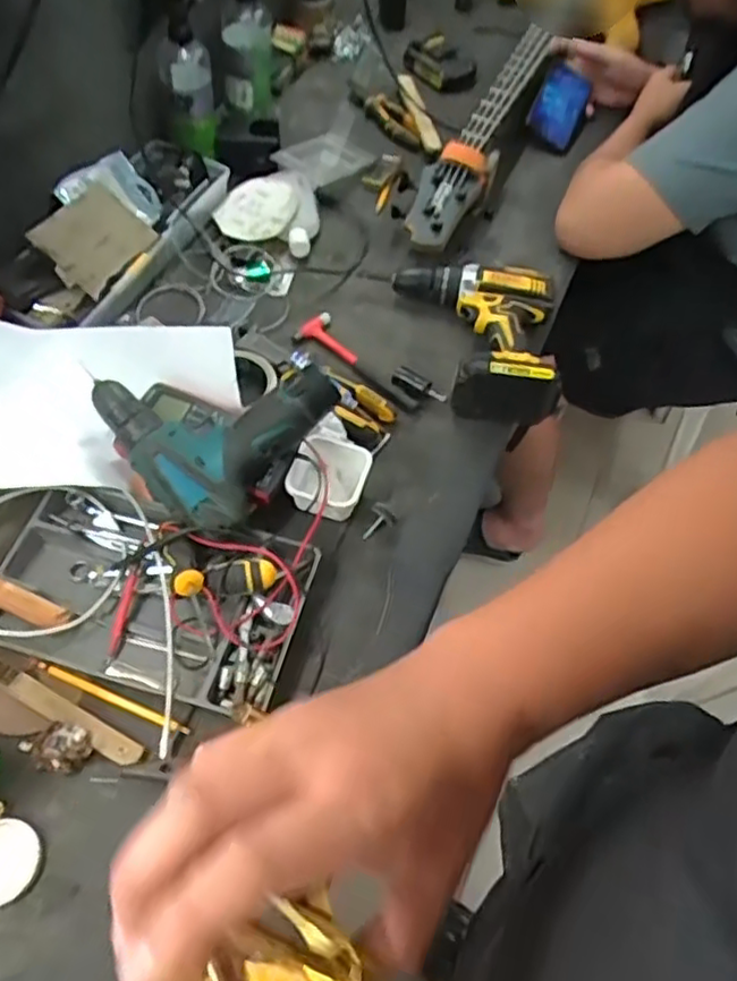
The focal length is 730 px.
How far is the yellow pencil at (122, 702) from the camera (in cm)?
62.8
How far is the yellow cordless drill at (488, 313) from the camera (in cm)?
85.3
